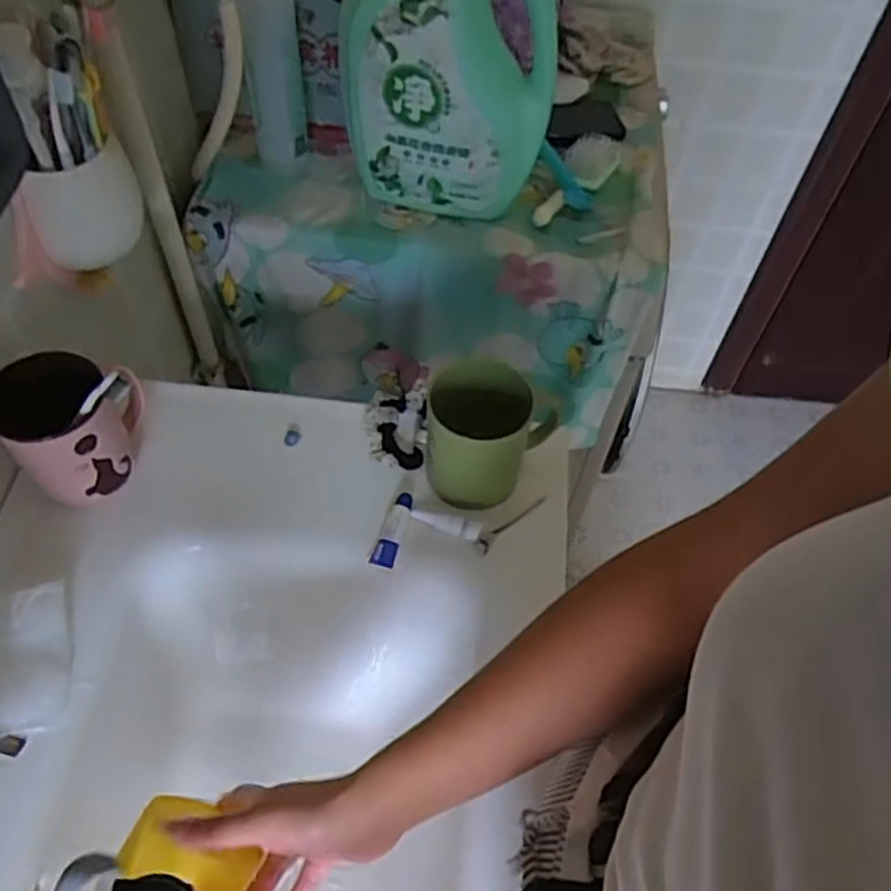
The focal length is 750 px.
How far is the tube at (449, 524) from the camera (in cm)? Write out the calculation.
Edges: (409, 514), (480, 535)
Actual size: about 6.3 cm
Size in pixels = sqrt((480 - 409)^2 + (535 - 514)^2) = 74 px
Depth = focal length * actual size / size in pixels = 750 * 6.3 / 74 = 63.9 cm
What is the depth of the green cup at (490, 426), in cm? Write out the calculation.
Edges: (488, 361), (488, 509)
Actual size: about 12.4 cm
Size in pixels = 509 - 361 = 148 px
Depth = focal length * actual size / size in pixels = 750 * 12.4 / 148 = 62.8 cm
